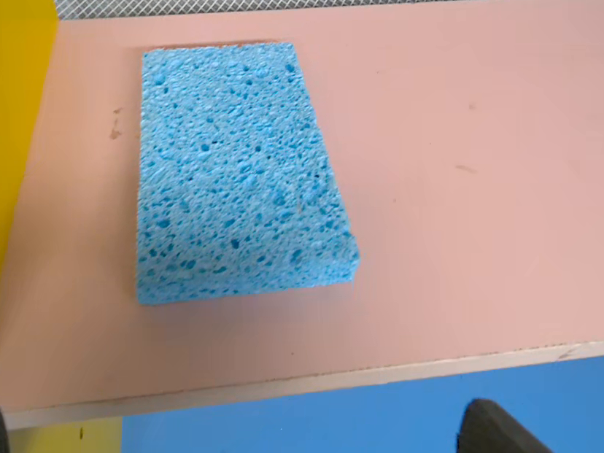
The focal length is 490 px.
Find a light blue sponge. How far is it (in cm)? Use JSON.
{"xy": [243, 215], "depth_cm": 17.5}
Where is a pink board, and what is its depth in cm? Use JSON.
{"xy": [578, 211], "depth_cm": 19.4}
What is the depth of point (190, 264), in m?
0.162
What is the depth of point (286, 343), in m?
0.159
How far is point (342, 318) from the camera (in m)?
0.164
